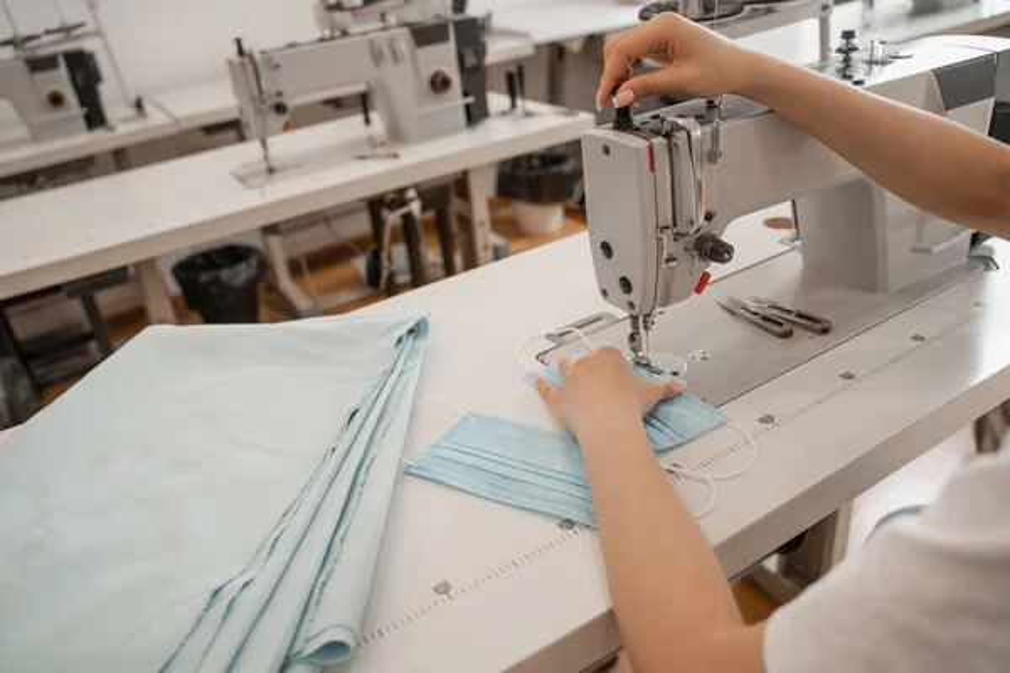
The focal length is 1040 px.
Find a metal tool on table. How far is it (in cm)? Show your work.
Pixel: (792, 315)
Endpoints: (744, 302), (832, 328)
Apparent span = √((832 − 744)² + (328 − 302)²) = 92 px
Physical span ≈ 10.7 cm
Depth = focal length × physical span ÷ apparent span = 1040 × 10.7 ÷ 92 = 121.0 cm
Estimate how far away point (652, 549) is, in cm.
88.0
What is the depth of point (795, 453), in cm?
102.1
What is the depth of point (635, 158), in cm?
101.4
